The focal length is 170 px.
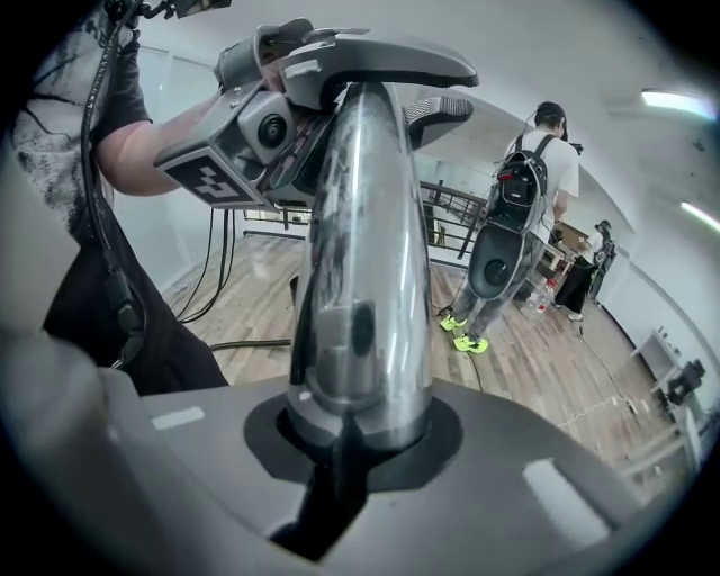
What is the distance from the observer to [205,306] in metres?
1.106

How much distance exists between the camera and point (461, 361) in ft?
3.415

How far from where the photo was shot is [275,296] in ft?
4.402

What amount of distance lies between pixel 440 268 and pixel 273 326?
2056 mm

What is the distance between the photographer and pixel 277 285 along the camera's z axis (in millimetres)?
1465

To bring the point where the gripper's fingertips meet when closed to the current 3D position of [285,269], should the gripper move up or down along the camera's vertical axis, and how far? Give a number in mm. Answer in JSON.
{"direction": "up", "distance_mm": 205}

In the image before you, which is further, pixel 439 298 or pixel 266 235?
pixel 266 235

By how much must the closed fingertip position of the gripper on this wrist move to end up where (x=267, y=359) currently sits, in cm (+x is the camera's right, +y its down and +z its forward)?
(-56.1, 40.1, 78.9)

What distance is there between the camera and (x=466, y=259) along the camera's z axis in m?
2.264

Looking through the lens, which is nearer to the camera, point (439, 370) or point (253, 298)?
point (439, 370)

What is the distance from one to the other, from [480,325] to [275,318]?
1451 mm

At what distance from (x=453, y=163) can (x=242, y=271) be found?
21.144 ft

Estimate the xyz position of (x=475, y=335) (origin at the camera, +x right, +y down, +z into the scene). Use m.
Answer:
(0.809, 0.370, 1.051)

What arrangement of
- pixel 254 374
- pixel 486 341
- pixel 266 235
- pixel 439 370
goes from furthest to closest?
1. pixel 266 235
2. pixel 486 341
3. pixel 439 370
4. pixel 254 374

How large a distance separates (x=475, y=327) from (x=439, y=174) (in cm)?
583.8

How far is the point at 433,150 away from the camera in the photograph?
4.369 metres

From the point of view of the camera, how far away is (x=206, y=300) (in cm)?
116.2

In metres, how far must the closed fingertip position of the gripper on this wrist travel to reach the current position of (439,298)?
1.703

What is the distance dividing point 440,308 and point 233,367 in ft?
5.443

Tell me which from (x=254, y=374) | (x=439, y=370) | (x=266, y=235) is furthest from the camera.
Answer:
(x=266, y=235)

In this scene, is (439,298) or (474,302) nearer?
(474,302)

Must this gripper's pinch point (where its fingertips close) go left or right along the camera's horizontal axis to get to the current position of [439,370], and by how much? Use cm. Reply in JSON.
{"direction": "right", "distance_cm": 51.1}

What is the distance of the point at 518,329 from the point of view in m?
1.358

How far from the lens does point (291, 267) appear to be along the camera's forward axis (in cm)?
173.6

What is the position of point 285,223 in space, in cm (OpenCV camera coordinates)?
(-115.2, -91.5, 235.5)

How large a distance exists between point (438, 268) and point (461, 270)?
1.368ft

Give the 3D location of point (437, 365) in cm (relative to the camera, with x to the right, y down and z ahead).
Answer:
(49.9, 53.8, 101.0)
